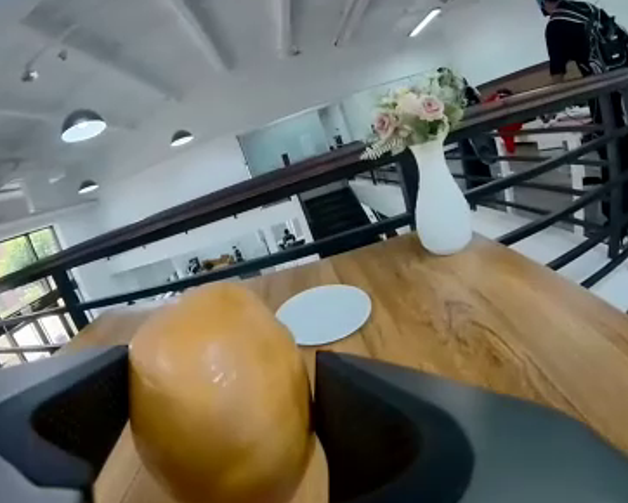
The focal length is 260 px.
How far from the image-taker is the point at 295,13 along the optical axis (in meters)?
3.822

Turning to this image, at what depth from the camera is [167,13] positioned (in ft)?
8.202

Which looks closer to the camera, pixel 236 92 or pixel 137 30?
pixel 137 30

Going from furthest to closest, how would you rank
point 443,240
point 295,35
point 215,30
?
point 295,35
point 215,30
point 443,240

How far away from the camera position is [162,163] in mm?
6248

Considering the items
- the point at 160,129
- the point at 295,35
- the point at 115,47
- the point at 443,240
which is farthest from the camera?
the point at 160,129

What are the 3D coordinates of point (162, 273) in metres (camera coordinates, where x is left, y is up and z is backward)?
(4.283, -0.728, -6.706)

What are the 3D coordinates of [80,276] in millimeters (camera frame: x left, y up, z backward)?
(6845, -995, -5845)

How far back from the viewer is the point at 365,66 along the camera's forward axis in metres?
6.059

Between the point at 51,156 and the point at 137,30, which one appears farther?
the point at 51,156

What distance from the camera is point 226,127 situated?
20.407 feet

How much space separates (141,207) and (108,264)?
2091 mm

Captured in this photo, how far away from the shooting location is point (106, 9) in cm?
174.5

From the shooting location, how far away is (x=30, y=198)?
305.1cm

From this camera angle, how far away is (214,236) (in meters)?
6.648

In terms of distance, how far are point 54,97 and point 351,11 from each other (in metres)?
5.794

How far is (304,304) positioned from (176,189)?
7.279 meters

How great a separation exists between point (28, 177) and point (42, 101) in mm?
1718

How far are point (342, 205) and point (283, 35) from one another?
394.2cm

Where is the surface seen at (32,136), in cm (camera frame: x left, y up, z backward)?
(542.8, 227.1, -288.5)

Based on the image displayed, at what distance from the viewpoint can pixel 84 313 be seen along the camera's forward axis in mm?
780

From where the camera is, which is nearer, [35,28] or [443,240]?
[443,240]

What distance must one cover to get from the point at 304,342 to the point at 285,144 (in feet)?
24.672
